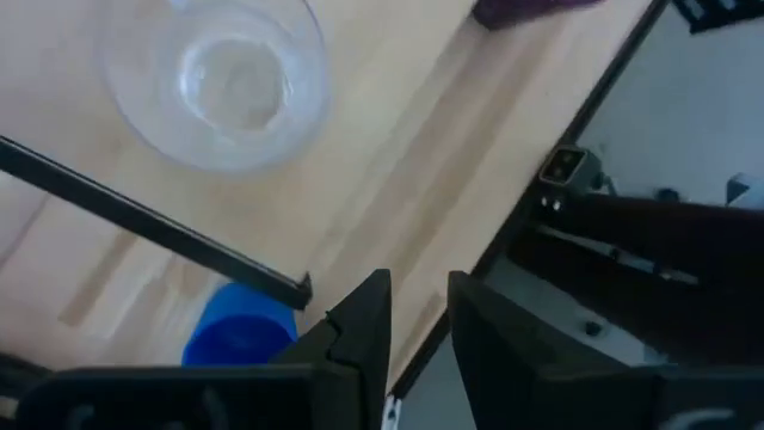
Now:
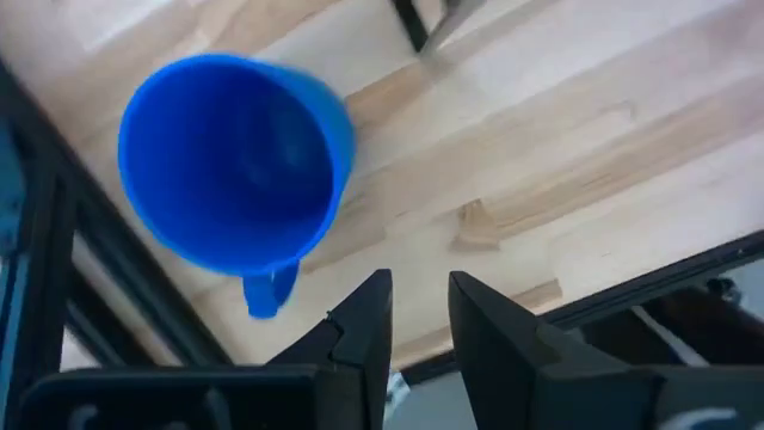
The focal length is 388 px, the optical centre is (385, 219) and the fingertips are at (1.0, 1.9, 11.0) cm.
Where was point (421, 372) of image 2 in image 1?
[401, 387]
